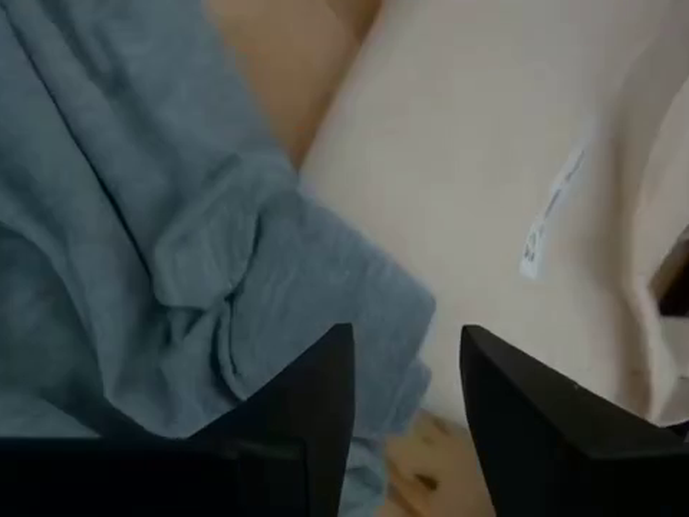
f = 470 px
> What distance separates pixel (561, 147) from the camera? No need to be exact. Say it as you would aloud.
two hundred twelve millimetres
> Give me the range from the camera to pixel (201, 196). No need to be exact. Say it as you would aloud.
one hundred fifty-one millimetres
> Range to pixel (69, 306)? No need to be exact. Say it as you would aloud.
one hundred fifty-one millimetres
